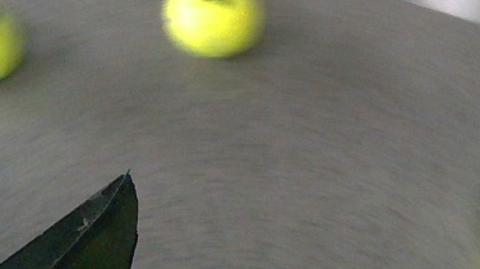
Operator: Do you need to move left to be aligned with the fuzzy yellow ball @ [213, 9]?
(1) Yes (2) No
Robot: (1)
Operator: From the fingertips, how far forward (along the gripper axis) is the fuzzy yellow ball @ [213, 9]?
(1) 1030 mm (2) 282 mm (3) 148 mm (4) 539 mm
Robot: (2)
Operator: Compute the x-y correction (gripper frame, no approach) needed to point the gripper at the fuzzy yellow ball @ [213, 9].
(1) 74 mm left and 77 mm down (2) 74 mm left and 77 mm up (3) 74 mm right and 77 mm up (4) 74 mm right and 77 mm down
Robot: (1)
